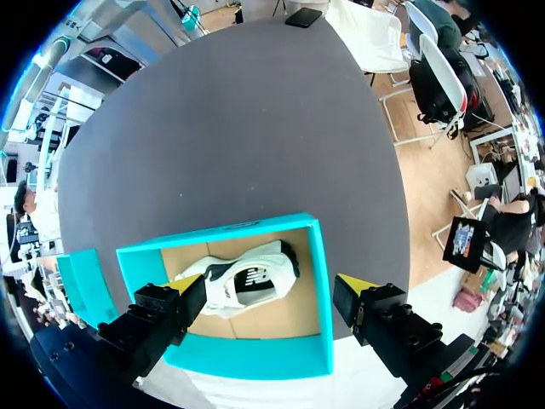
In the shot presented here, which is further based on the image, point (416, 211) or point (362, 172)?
point (416, 211)

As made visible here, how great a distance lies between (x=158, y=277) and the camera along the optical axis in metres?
0.353

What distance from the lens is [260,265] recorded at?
0.268 metres

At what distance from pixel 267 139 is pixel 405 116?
136.9 centimetres

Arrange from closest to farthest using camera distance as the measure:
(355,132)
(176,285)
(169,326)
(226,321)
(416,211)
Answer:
(169,326)
(176,285)
(355,132)
(226,321)
(416,211)

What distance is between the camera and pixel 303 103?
340 millimetres

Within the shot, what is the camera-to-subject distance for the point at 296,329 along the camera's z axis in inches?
13.72

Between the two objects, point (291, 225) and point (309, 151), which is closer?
point (291, 225)

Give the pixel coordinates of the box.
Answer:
(318,272)

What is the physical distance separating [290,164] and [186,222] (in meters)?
0.260

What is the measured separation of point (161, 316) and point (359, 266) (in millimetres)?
375

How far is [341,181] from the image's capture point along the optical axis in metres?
0.337

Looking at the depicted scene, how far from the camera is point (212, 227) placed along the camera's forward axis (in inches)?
14.59

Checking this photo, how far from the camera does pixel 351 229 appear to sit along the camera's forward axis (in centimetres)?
33.8

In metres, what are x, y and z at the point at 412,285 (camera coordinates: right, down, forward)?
(1.137, 0.617, 1.011)

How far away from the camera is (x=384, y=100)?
0.983 metres

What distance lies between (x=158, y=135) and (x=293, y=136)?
13.77 inches

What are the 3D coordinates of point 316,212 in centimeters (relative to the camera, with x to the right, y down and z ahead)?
(8.9, 0.7, 34.5)
